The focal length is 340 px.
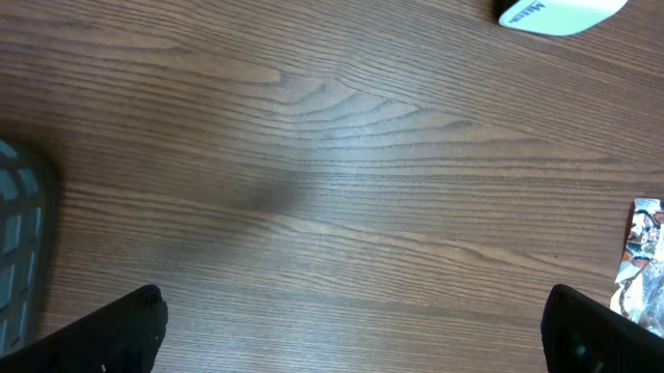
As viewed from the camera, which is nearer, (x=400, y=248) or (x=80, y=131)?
(x=80, y=131)

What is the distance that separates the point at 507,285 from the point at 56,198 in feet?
1.398

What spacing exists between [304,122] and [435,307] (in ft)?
0.748

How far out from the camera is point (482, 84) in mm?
321

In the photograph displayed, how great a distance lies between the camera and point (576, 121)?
34.7 cm

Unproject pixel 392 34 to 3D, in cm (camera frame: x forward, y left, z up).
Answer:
(29.9, -5.3, 13.6)

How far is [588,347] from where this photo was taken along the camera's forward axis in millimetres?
75

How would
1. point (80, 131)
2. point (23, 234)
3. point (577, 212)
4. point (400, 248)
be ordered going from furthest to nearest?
point (577, 212) → point (400, 248) → point (80, 131) → point (23, 234)

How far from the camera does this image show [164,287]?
0.292 m

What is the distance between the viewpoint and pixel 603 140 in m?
0.357

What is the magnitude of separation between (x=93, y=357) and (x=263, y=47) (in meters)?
0.260

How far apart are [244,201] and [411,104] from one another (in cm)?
17.5

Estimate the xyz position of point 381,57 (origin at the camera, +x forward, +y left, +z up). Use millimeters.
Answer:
(299, -43, 116)

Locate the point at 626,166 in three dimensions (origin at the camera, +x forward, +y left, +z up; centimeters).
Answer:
(36.7, -32.3, 2.4)

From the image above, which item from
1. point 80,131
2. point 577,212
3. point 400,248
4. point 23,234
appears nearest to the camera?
point 23,234

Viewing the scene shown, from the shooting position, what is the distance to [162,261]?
0.288 m

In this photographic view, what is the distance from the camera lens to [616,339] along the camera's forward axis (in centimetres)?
6.7

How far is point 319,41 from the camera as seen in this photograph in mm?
288

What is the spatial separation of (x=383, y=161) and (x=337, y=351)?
0.193 metres

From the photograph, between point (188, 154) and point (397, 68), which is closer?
point (188, 154)

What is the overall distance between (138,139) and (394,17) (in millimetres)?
241

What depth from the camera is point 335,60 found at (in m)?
0.292
